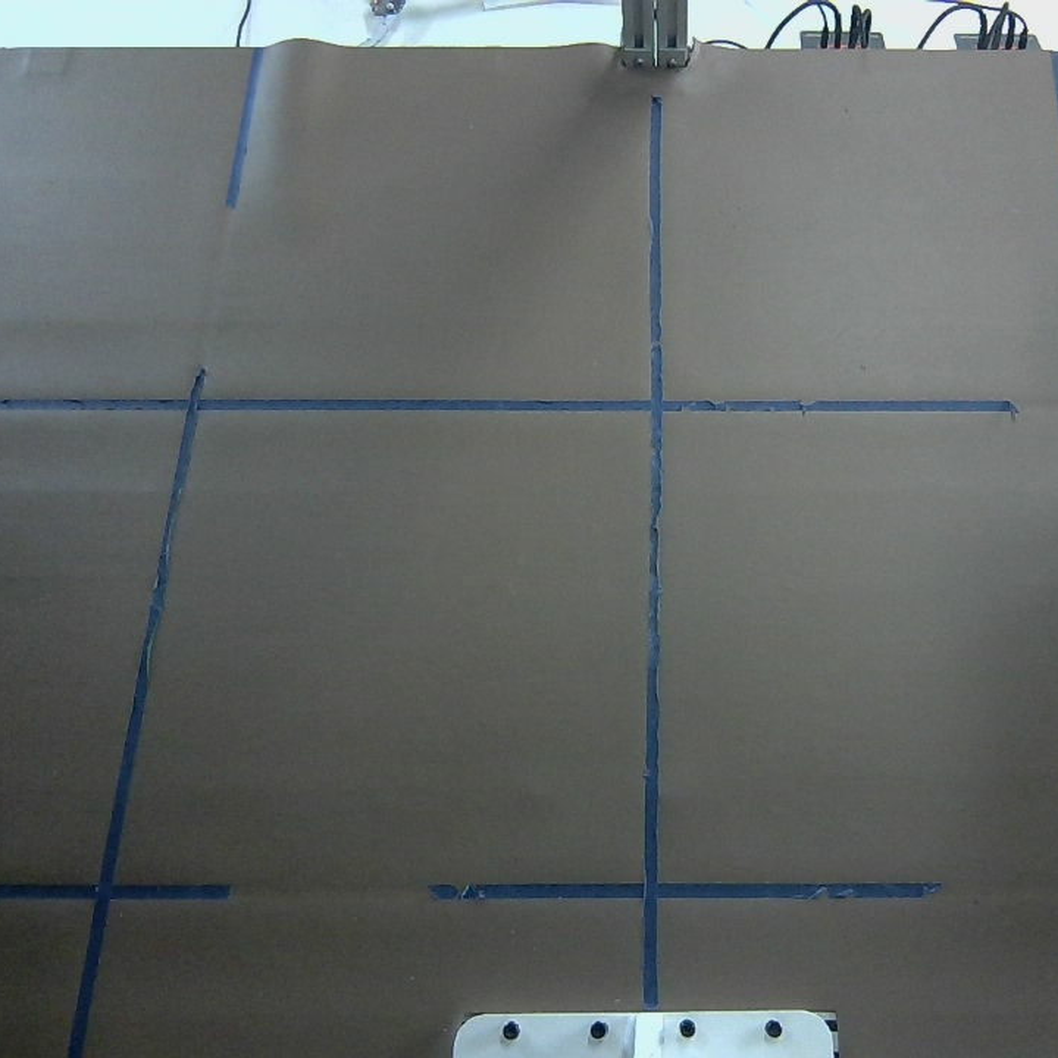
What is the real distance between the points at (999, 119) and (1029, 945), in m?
0.76
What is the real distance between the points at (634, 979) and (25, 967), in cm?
43.4
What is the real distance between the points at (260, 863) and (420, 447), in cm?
35.3
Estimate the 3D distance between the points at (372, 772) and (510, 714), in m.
0.11
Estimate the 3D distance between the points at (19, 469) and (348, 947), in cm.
49.2
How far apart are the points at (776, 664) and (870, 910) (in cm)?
19.4
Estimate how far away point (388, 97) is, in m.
1.02
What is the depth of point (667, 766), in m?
0.79
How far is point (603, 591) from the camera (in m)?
0.84
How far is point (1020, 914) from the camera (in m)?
0.76
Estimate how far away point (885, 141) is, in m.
1.00
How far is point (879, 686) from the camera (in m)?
0.81
